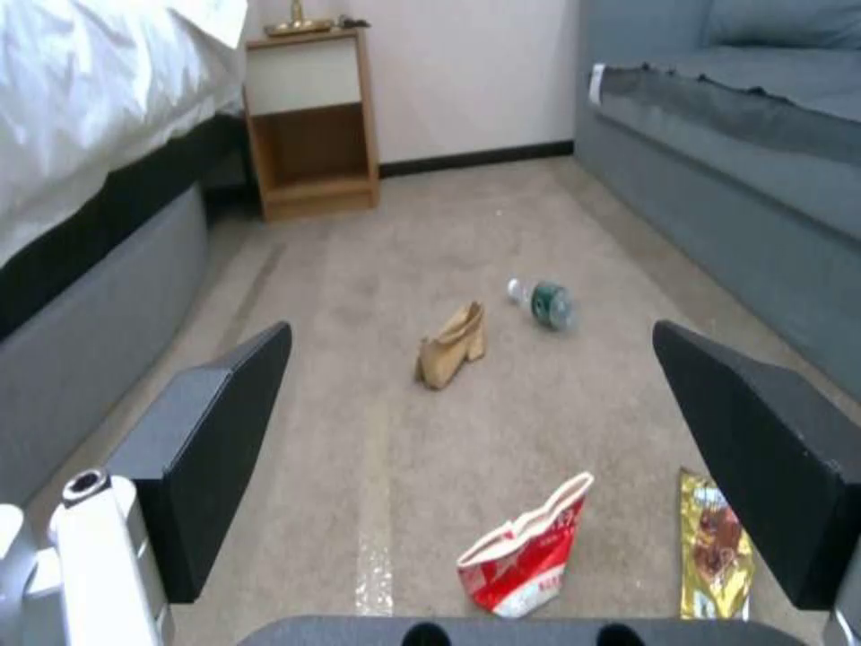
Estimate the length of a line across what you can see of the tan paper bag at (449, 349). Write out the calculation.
Physical size ≈ 16.0 cm
Opposite edges: (416, 377), (484, 322)
Size in the image = √((484 - 416)² + (377 - 322)²) = 87 px
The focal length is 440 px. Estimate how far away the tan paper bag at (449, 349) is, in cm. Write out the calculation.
Distance from the camera = focal length · physical size / size in the image = 440 · 16.0 / 87 = 80.9 cm
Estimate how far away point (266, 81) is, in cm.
137.7
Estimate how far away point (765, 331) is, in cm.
80.5
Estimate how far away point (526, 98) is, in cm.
176.4
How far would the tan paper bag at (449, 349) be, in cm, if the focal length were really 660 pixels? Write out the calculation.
Distance from the camera = focal length · physical size / size in the image = 660 · 16.0 / 87 = 121.4 cm
